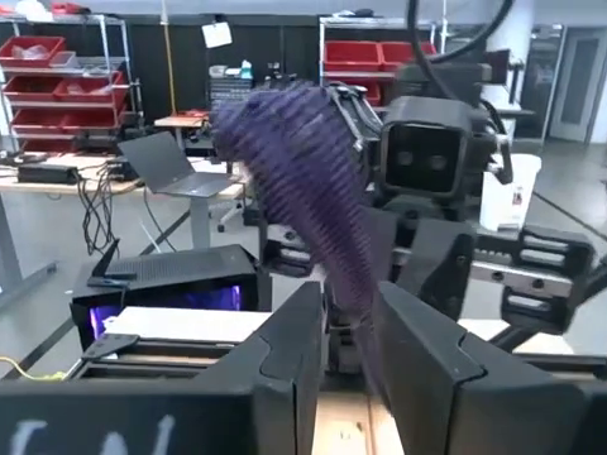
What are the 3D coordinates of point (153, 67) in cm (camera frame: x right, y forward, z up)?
(-148.3, 408.9, 158.7)

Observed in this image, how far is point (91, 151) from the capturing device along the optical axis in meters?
2.314

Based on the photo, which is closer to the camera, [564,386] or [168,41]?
[564,386]

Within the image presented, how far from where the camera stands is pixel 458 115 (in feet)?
0.749

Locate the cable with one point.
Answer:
(415, 46)

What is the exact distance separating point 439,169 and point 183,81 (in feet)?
14.178

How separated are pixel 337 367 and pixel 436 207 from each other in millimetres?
390

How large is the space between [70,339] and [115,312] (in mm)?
1212

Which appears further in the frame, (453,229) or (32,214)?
(32,214)

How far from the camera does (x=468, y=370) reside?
0.060m

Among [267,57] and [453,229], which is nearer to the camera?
[453,229]

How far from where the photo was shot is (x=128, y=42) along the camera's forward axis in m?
4.016

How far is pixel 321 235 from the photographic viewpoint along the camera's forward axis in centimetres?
12.8

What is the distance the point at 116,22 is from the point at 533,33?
14.781 feet

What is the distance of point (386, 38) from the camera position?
12.266 feet

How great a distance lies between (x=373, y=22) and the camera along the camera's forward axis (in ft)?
12.227

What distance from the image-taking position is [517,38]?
4.441 m

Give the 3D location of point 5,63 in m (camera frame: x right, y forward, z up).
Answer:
(-2.655, 3.693, 1.462)
